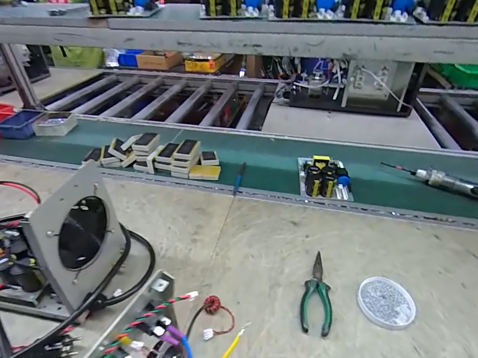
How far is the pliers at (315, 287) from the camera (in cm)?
50.8
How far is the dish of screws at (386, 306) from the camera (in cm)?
49.2
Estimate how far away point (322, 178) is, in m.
0.745
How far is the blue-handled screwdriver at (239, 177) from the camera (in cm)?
79.0
